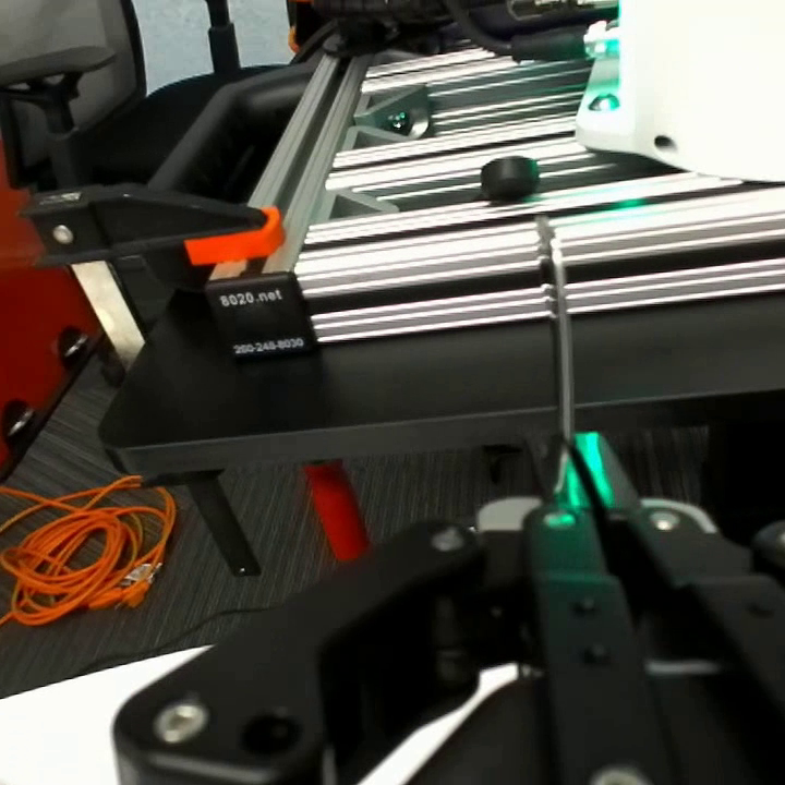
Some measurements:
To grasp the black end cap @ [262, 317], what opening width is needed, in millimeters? 38
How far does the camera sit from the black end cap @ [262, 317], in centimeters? 32.7
